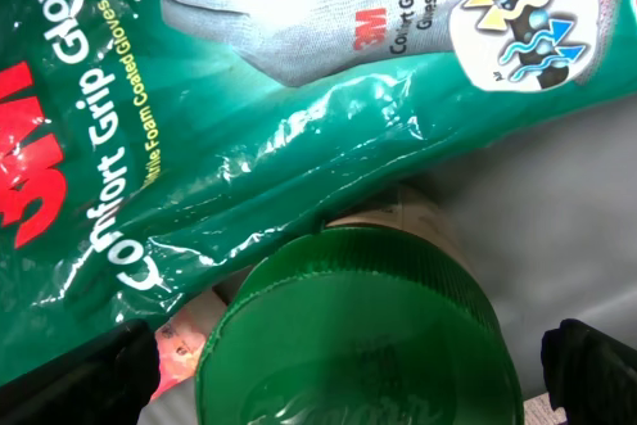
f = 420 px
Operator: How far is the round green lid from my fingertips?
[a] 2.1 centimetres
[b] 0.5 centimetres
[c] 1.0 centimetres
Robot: [a]
